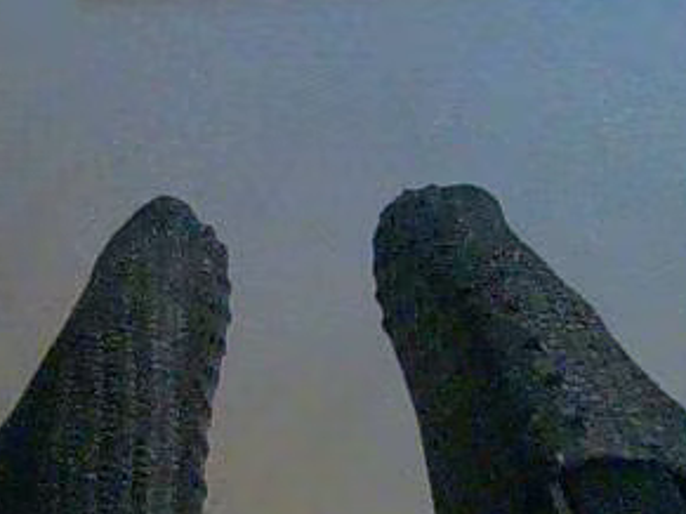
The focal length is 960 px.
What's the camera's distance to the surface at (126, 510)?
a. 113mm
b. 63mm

b

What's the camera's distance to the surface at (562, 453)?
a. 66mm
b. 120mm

a

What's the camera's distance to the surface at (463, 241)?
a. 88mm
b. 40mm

a

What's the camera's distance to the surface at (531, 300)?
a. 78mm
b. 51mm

a

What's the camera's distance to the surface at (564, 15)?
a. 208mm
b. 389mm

b

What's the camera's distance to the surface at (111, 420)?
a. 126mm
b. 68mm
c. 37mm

b

